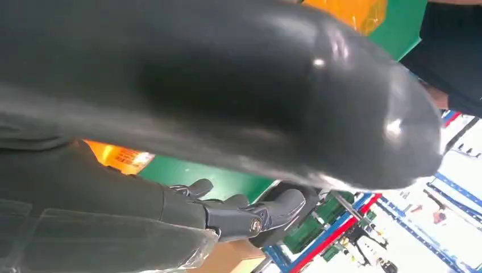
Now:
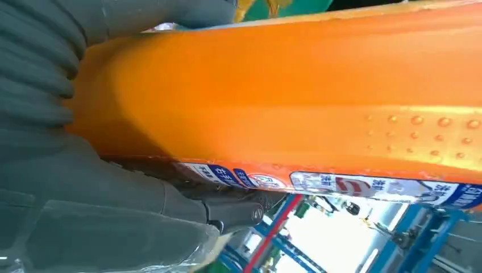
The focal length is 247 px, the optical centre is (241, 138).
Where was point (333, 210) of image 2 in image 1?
[366, 263]
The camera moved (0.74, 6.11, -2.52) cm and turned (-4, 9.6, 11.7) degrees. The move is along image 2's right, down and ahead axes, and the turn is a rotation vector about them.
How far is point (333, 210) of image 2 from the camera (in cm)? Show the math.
Match in image 1: (366, 263)
Lens distortion: small
With the camera's turn undone = (366, 263) rotated by (4, -9.6, -11.7) degrees = (334, 213)
Disparity in y = 213 - 210 = 3 px, too small to triangulate
Estimated depth ≈ 442.1 cm
